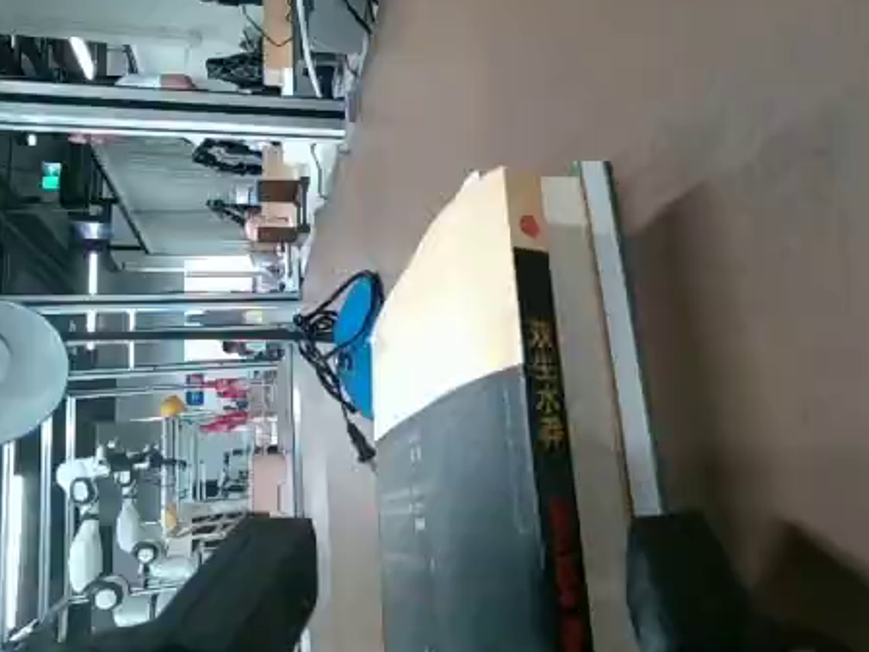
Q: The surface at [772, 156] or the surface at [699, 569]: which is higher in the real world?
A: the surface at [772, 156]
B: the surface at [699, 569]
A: B
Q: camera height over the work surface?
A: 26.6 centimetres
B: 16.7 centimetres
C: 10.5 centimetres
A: C
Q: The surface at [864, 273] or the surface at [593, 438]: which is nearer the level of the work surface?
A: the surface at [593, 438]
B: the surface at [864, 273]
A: B
